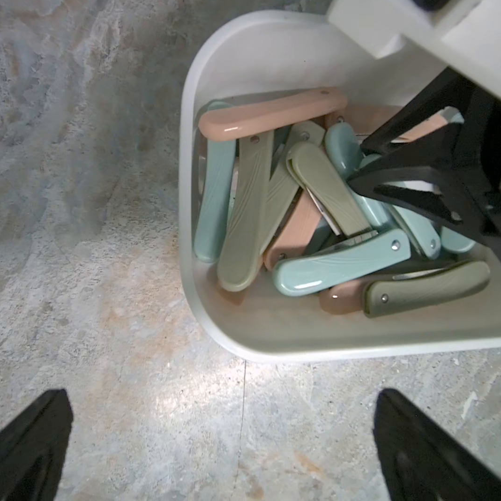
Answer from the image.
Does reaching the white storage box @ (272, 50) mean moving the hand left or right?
right

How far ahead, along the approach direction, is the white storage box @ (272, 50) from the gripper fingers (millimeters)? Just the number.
135

